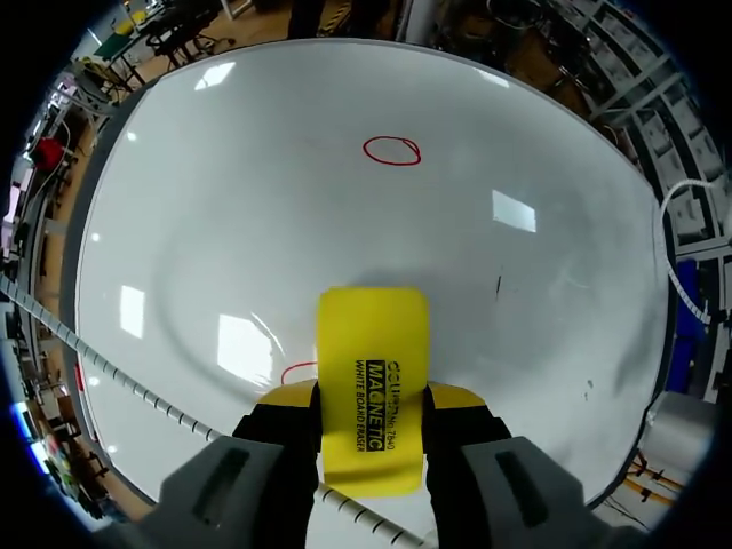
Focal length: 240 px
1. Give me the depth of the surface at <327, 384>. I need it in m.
0.090 m.
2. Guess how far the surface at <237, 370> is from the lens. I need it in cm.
13.0 cm.
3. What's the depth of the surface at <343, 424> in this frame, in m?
It's about 0.087 m away.
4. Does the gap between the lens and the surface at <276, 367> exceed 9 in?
No
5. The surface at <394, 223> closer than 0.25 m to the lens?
Yes
